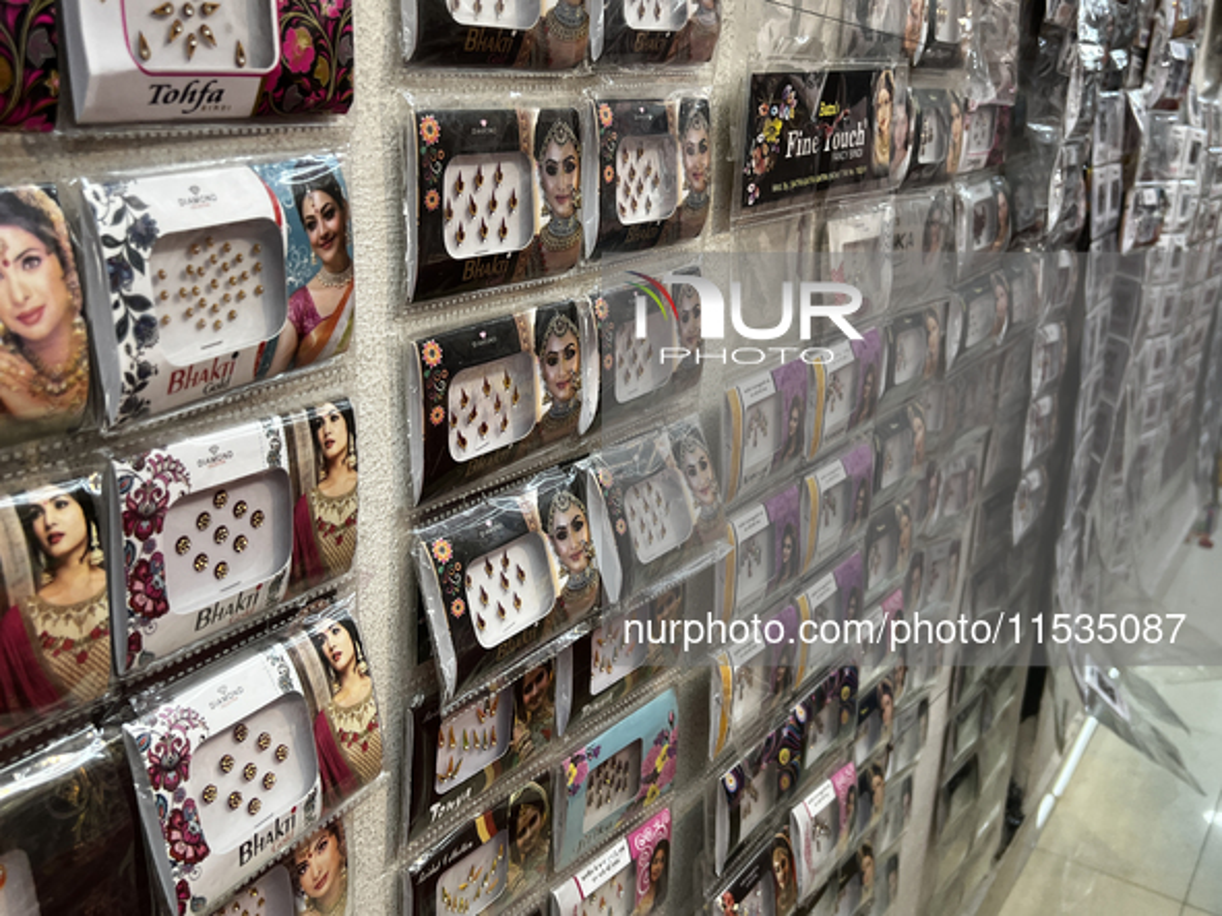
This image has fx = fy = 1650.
For a two-finger grasp, how wide is the clear plastic wrapper at (x=214, y=280)? Answer in a sentence.

My estimate is 3.7 inches.

What's the distance from my viewpoint to the clear plastic wrapper at (x=214, y=280)? Answer in a sentence.

I'd say 21.0 inches.

